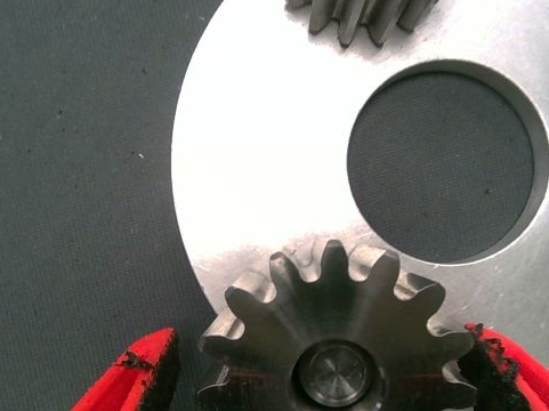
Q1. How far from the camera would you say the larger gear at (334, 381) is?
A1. 79 mm

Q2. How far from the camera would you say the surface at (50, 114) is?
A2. 121 mm

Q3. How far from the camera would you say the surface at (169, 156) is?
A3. 119 mm

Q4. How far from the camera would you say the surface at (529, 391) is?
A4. 72 mm

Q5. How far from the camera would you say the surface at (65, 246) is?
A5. 120 mm

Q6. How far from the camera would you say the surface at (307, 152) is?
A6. 113 mm

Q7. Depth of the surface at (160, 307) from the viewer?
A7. 118 mm

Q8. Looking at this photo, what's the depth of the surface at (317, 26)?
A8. 110 mm

